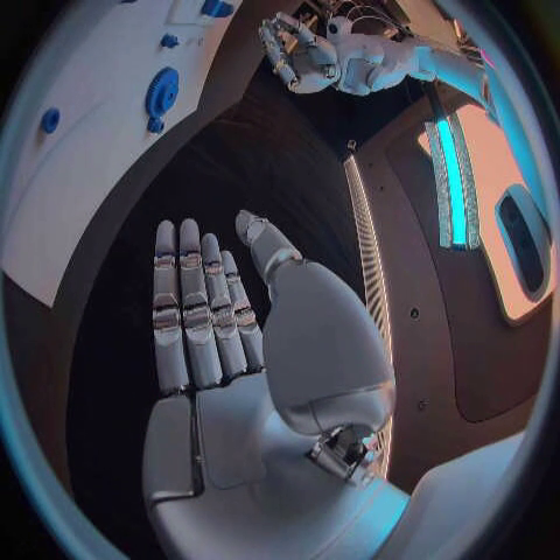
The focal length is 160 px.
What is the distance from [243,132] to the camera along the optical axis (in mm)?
1066

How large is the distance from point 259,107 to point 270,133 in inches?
14.64

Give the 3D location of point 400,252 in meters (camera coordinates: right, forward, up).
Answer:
(1.365, 1.413, 0.234)

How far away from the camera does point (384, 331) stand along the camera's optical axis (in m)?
1.336

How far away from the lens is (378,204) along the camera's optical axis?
1751 mm

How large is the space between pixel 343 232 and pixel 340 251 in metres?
0.280

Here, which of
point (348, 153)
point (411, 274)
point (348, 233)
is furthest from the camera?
point (348, 153)

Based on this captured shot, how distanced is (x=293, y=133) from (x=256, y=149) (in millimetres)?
814

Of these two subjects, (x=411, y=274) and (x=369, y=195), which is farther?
(x=369, y=195)

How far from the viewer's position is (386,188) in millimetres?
1650

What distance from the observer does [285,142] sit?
1.397 meters

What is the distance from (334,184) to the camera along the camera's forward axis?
1852mm

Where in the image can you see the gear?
(161, 92)

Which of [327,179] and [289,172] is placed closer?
[289,172]

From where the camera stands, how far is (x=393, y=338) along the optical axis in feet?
4.315

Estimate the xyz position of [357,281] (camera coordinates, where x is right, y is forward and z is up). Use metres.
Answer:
(0.868, 1.567, -0.024)

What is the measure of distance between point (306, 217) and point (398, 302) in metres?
1.202

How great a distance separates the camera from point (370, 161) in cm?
193.4
